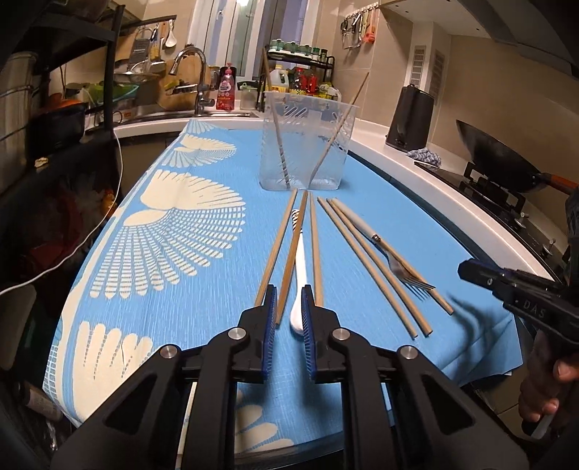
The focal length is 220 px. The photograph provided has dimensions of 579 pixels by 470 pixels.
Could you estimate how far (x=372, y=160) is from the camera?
54.0 cm

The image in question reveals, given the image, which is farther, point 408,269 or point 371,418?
point 408,269

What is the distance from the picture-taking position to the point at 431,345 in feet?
0.477

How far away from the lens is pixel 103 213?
2.110ft

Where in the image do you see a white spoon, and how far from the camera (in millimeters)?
(300, 274), 197 millimeters

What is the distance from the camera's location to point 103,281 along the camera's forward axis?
14.1cm

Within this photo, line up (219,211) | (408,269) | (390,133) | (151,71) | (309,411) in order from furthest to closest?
1. (151,71)
2. (390,133)
3. (219,211)
4. (408,269)
5. (309,411)

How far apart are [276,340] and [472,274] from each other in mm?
180

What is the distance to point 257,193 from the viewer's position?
33.3cm

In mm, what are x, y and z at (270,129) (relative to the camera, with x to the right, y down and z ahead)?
(-29, -155, 300)

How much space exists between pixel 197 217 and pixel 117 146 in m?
0.672

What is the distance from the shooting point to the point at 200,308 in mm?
156

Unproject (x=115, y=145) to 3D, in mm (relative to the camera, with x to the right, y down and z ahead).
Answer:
(-625, -321, 568)

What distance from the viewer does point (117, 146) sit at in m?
0.574

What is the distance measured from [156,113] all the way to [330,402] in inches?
56.55

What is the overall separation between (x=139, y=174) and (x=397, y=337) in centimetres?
91.3

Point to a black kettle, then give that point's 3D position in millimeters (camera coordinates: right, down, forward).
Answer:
(410, 119), at (407, -390, 596)

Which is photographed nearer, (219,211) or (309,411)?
(309,411)

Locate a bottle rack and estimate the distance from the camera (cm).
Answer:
(304, 79), 99.6 cm

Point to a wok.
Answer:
(507, 162)

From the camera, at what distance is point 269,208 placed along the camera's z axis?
29.9 cm

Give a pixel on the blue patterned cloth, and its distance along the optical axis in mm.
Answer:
[180,235], 220 mm

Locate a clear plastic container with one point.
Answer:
(304, 144)
